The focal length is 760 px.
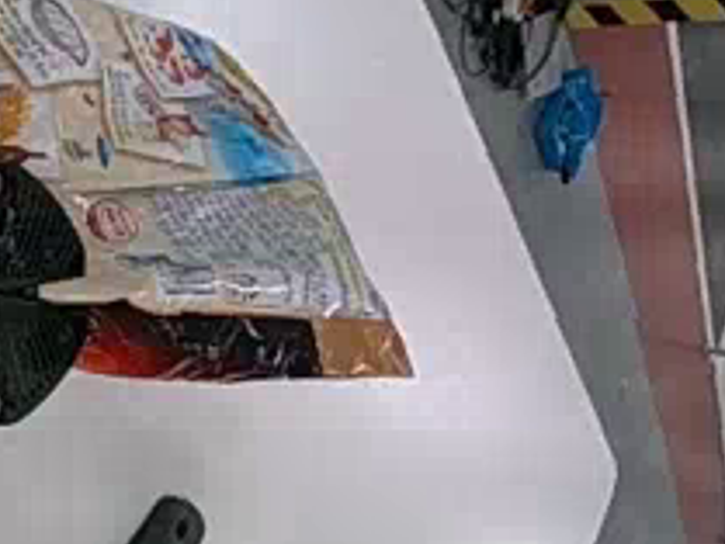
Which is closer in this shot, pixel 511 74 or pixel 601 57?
pixel 511 74

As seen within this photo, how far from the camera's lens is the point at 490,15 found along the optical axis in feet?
6.620

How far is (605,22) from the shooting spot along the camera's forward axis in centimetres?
234.6

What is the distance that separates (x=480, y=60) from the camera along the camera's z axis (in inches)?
80.24

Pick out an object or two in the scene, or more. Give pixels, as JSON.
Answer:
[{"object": "held snack bag", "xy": [223, 230]}]

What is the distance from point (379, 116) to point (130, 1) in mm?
225

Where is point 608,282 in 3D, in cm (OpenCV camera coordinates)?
(100.6, 4.4, 315.3)

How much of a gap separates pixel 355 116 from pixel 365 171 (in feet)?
0.137

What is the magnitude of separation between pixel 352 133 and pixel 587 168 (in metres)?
2.401

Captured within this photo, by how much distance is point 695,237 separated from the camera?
411.8 cm

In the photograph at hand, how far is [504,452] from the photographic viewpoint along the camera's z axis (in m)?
0.828

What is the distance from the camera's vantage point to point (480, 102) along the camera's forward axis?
2.087 meters

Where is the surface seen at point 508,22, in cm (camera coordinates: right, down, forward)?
(38.5, -66.6, 204.5)

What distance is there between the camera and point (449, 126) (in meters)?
0.634

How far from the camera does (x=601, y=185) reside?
2922 millimetres

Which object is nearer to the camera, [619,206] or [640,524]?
[619,206]

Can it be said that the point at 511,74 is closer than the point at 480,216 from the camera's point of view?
No

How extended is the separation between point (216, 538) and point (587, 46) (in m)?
2.460
